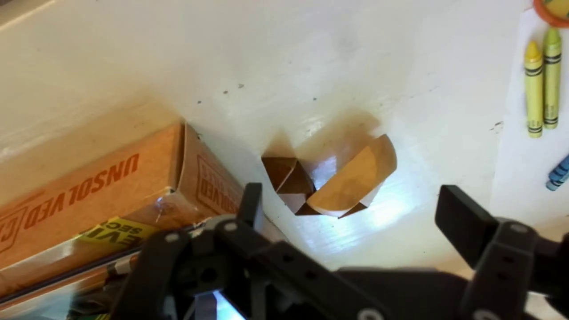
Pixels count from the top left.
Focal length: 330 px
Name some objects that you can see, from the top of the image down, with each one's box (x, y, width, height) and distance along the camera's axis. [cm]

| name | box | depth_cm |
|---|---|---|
| white paper sheet | [489, 9, 80, 216] | 27.9 |
| yellow-green crayon | [544, 28, 18, 101] | 19.1 |
| yellow-green crayon | [524, 41, 19, 97] | 19.4 |
| orange cardboard box | [0, 120, 242, 176] | 15.6 |
| folded brown paper | [261, 135, 136, 83] | 21.2 |

